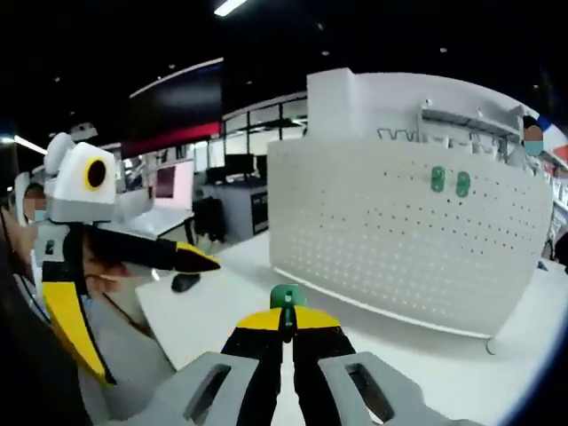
Prompt: What is the distance between the camera and the spot at (x=169, y=93) (centimetres)? No need to be exact.
Response: 53 centimeters

Prompt: In the actual world, the spot at (x=199, y=229) is how far from the spot at (x=337, y=73) (centimetres)? No need to be exact.
Response: 327 centimeters

Prompt: What depth would a depth sensor at the camera report for the spot at (x=337, y=73) (centimetres)? No need to be exact.
Response: 215 centimeters

Prompt: How far back from the lens is the spot at (x=199, y=229) (centimetres)? No need to be exact.
Response: 274 centimeters

Prompt: What's the distance to the spot at (x=301, y=248) from the camera position (centimetres)? No need to be exact.
Response: 47 centimeters

Prompt: The spot at (x=356, y=115) and the spot at (x=436, y=166): which one is nearer to the camera?
Response: The spot at (x=436, y=166)

Prompt: What's the camera's distance to the spot at (x=391, y=310) (centimetres)? No need to be exact.
Response: 35 centimeters

